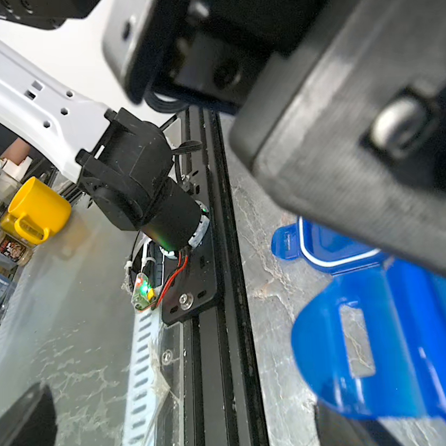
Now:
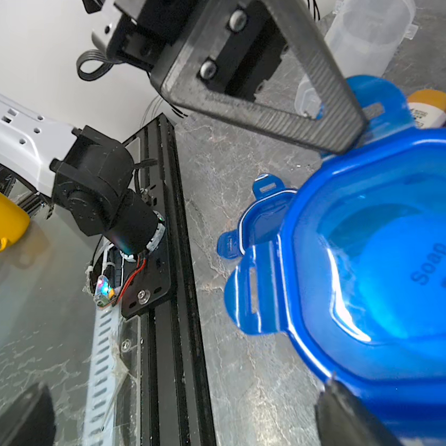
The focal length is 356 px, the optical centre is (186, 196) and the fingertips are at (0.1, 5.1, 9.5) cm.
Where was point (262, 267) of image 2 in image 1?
[375, 315]
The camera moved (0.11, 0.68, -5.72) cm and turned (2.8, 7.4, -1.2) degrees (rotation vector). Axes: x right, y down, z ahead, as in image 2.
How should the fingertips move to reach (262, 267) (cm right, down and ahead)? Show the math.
In image 1: (375, 315)
Lens distortion: small
With the camera's turn undone = (375, 315) rotated by (-2.8, -7.4, 1.2) degrees = (320, 331)
Shift in y = 331 - 267 = 64 px
Pixels from centre = 331 - 196 = 135 px
Depth = (focal length * move down - pixels from centre * move ahead) / shift = (356 * 0.68 - 135 * (-5.72)) / 64 = (242.08 - (-772.2)) / 64 = 1014.28 / 64 = 15.8 cm
Right of the camera ~ 3.4 cm
Down from the camera ~ 2.9 cm
From the fingertips = (right, down, depth) - fingertips = (3.4, 2.9, 15.8) - (0.1, 5.1, 9.5) = (3.3, -2.2, 6.3) cm
Between the fingers? no
